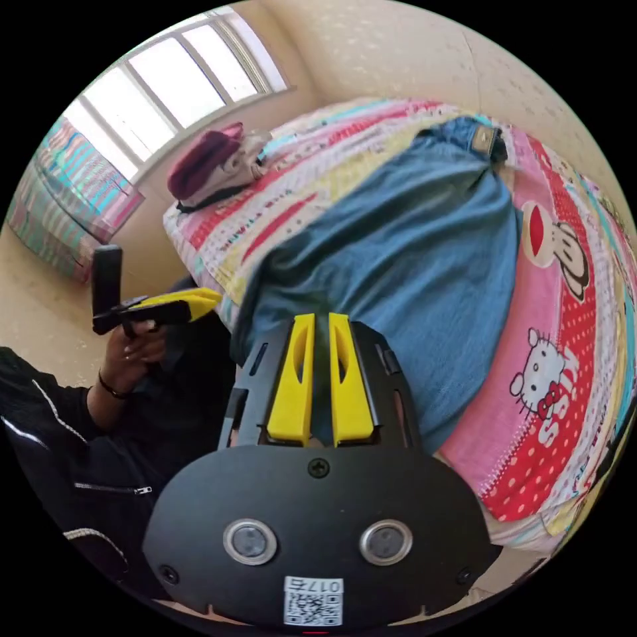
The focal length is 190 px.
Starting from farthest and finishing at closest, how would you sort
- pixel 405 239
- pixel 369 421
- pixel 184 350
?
1. pixel 184 350
2. pixel 405 239
3. pixel 369 421

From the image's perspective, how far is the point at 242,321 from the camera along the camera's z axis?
0.23 meters

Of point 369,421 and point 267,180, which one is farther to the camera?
point 267,180

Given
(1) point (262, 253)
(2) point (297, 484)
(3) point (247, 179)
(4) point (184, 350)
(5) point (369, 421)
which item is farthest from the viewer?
(3) point (247, 179)

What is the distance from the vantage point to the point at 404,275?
187mm

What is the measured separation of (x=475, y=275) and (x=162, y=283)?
1935 mm

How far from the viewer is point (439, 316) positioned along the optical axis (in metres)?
0.16

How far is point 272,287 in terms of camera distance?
0.787 feet

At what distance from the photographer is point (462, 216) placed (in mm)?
176

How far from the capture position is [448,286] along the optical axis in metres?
0.17

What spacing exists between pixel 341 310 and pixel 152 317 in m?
0.28

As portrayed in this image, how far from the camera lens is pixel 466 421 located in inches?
4.62

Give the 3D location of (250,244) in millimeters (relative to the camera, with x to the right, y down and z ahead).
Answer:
(-119, -140, 293)

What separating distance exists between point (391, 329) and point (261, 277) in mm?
183

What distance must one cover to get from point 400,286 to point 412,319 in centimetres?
4.0

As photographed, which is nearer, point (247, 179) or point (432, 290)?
point (432, 290)

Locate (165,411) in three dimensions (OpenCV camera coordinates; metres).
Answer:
(-0.319, 0.178, 0.281)

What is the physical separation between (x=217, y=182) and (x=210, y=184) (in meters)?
0.03

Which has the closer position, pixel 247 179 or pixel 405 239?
pixel 405 239

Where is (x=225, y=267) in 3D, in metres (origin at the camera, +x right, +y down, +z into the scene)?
(-0.167, -0.103, 0.300)

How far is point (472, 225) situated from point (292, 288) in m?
0.25

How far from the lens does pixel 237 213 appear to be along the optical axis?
1.204 ft

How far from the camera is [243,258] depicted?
28.7cm
